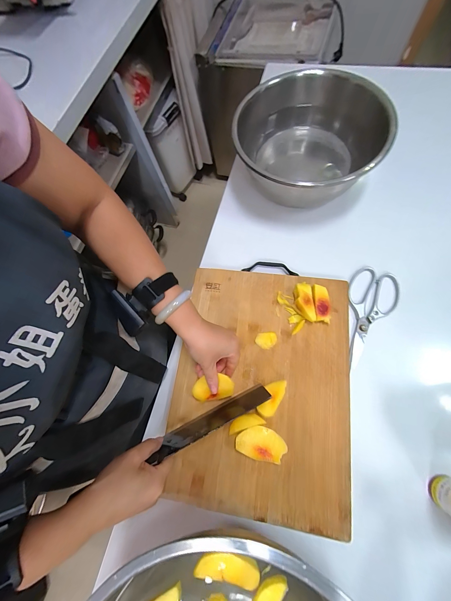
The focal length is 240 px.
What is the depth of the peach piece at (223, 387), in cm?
39.5
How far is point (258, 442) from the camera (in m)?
0.358
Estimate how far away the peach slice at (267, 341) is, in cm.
42.7
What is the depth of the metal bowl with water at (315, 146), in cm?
49.4
